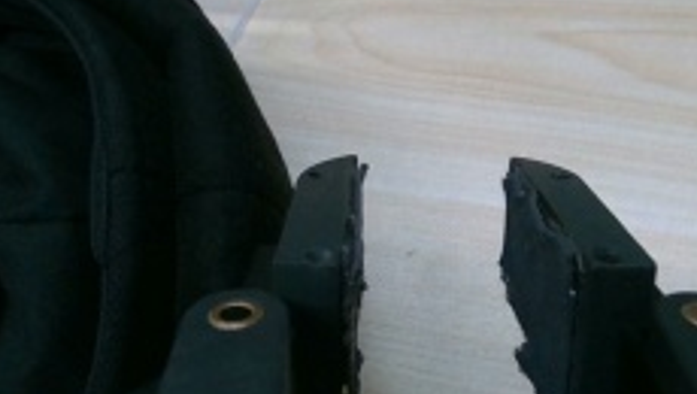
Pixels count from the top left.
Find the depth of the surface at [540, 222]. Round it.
Around 9 cm

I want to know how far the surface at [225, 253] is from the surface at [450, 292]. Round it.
Around 8 cm

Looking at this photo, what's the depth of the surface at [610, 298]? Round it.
Around 7 cm

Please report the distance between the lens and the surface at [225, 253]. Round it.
Around 11 cm

